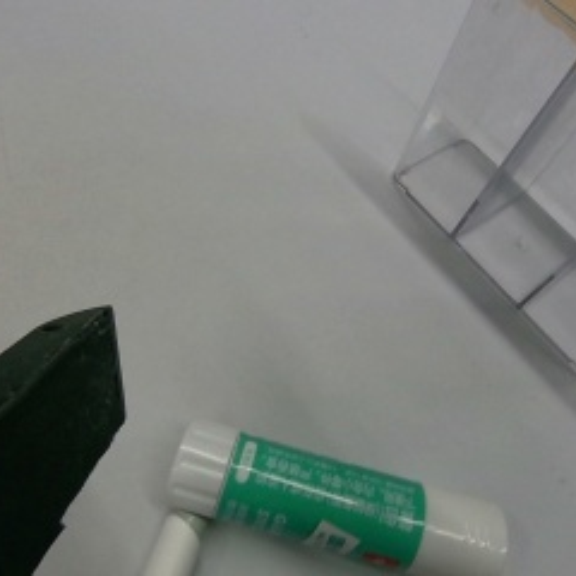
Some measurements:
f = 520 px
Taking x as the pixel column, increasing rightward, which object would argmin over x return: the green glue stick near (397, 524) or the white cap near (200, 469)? the white cap
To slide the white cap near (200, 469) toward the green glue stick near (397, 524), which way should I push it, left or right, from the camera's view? right
